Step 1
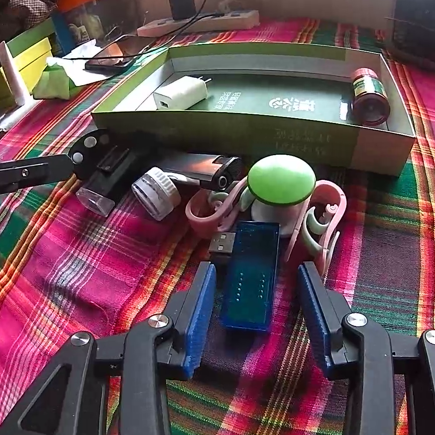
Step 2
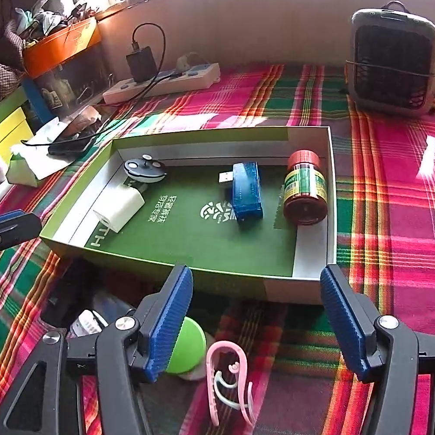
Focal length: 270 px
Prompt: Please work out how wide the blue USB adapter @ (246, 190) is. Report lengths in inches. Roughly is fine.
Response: 1 inch

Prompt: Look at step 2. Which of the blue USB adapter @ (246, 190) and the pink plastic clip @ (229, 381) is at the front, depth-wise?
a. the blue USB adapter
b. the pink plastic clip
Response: b

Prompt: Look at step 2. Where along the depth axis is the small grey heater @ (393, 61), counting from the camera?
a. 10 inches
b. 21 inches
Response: a

